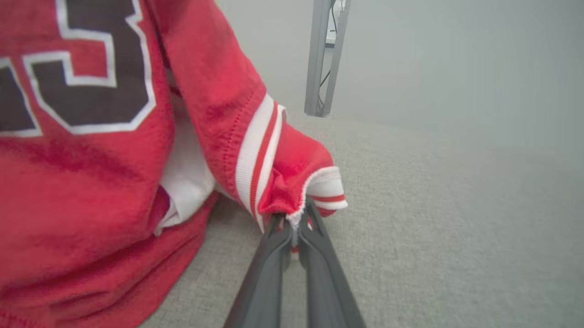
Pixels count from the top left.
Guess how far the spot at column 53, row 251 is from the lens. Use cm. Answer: 6.8
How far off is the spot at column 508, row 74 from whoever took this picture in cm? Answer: 46.0
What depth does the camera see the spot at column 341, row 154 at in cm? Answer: 23.4
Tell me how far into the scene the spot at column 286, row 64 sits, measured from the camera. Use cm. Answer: 53.6
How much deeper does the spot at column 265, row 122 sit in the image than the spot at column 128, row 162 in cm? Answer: 2.1
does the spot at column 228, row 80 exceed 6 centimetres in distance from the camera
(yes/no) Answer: yes
